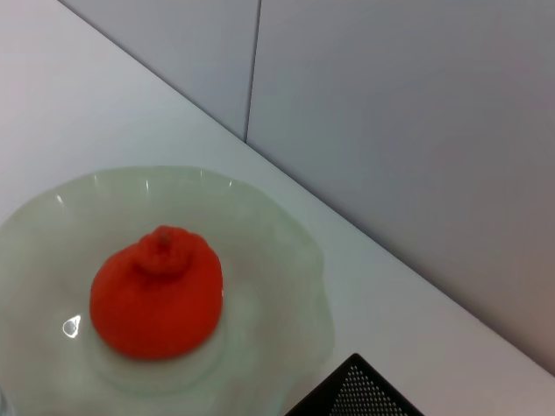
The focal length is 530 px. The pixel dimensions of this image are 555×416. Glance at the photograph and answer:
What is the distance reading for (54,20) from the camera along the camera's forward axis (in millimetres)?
633

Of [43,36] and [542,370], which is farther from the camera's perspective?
[43,36]

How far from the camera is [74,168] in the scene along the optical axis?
0.46 metres

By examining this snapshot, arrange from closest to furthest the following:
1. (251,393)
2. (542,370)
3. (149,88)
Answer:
(251,393)
(542,370)
(149,88)

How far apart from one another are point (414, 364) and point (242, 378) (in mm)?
120

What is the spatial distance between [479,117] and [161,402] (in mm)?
260

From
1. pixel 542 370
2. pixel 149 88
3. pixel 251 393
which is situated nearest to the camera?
pixel 251 393

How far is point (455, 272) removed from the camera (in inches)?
15.84

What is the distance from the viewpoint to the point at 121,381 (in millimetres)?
330

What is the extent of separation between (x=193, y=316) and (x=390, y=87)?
201mm

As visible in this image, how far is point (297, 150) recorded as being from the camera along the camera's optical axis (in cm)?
46.6

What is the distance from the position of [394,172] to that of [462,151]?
0.200 feet

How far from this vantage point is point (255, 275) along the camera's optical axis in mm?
389

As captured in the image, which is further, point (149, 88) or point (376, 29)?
point (149, 88)

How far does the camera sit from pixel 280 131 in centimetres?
47.2

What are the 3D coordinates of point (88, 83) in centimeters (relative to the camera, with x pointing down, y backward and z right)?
(-12.8, -55.4, -19.4)

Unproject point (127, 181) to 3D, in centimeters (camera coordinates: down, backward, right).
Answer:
(-1.9, -39.5, -11.1)

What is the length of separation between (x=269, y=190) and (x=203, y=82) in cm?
13.6

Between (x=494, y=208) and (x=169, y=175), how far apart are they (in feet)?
0.77

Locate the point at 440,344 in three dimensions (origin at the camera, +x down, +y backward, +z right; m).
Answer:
(0.098, -0.383, 0.117)

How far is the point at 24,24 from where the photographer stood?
24.38 inches

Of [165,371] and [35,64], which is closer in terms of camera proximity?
[165,371]

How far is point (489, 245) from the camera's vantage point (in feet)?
1.21
